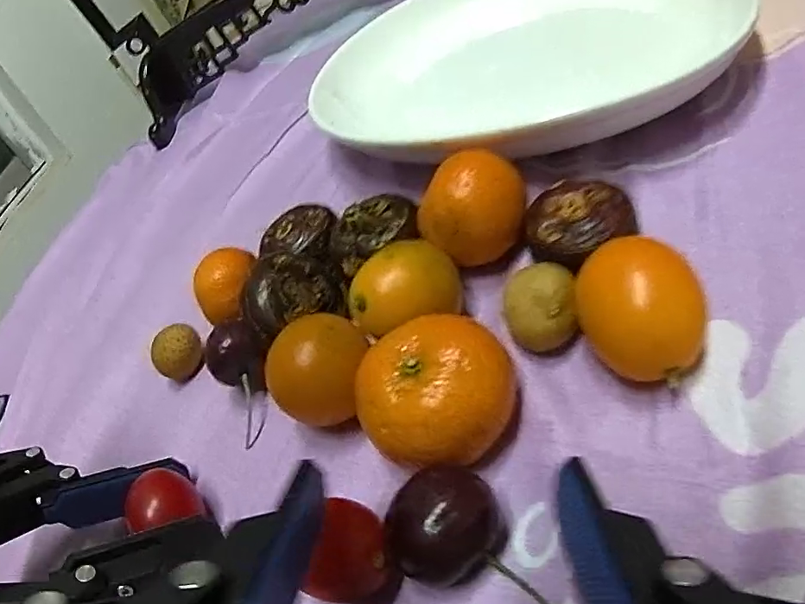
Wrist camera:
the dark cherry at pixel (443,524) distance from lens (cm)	12
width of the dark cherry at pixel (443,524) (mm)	29
